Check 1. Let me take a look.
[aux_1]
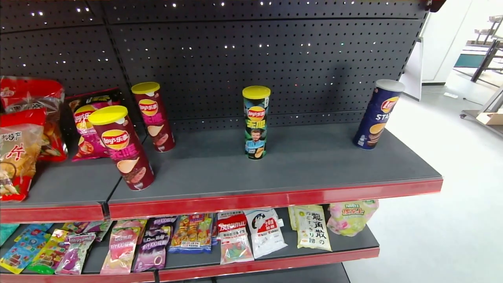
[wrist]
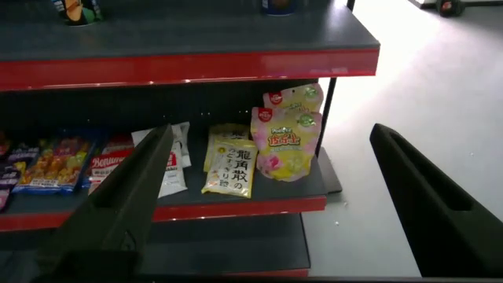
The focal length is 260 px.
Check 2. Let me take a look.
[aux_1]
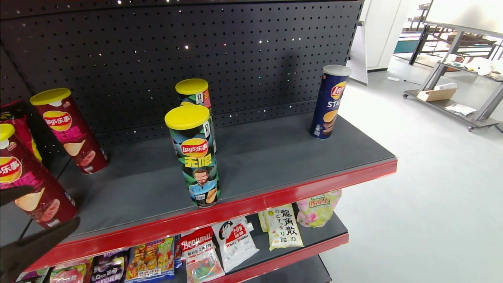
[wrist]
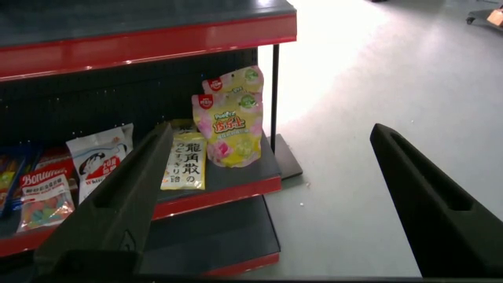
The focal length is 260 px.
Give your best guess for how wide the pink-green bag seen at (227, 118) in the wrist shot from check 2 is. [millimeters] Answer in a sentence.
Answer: The real-world width of the pink-green bag seen at (227, 118) in the wrist shot from check 2 is close to 155 millimetres.
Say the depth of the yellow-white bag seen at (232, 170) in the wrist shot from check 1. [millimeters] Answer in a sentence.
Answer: Looking through the camera, the yellow-white bag seen at (232, 170) in the wrist shot from check 1 is about 732 millimetres away.
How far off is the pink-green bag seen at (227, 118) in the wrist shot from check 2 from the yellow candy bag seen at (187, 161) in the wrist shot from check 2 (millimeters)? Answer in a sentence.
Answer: Measured point to point, the yellow candy bag seen at (187, 161) in the wrist shot from check 2 and the pink-green bag seen at (227, 118) in the wrist shot from check 2 are 178 millimetres apart.
